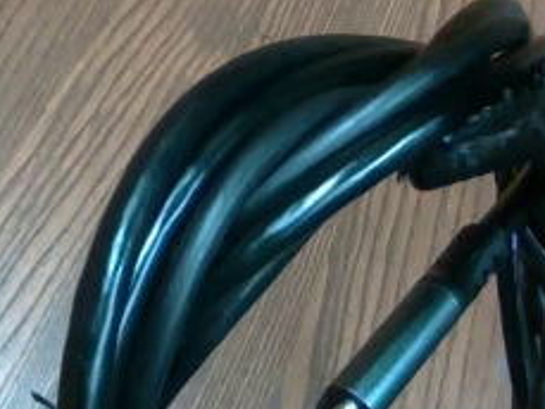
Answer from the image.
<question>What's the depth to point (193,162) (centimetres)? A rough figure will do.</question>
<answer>Approximately 9 centimetres.</answer>
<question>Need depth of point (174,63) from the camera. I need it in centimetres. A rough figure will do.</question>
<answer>About 43 centimetres from the camera.</answer>
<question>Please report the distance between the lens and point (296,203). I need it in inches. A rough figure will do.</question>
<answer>The depth is 4 inches.</answer>
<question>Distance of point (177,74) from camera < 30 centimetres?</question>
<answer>No</answer>
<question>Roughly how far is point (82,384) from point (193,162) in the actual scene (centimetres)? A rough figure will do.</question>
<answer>roughly 3 centimetres</answer>
